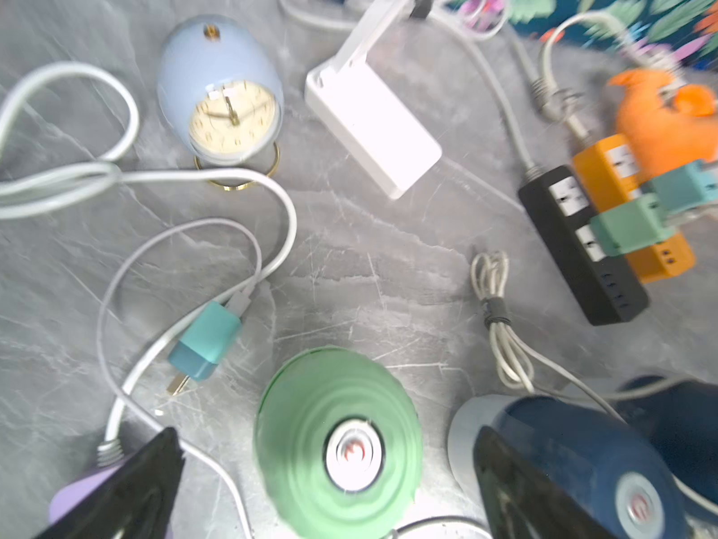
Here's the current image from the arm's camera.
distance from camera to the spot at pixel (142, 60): 267 mm
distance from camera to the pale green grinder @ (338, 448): 130 mm
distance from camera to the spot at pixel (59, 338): 197 mm
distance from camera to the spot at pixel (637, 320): 360 mm
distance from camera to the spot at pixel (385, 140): 294 mm
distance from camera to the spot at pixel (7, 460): 174 mm
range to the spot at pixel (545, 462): 171 mm
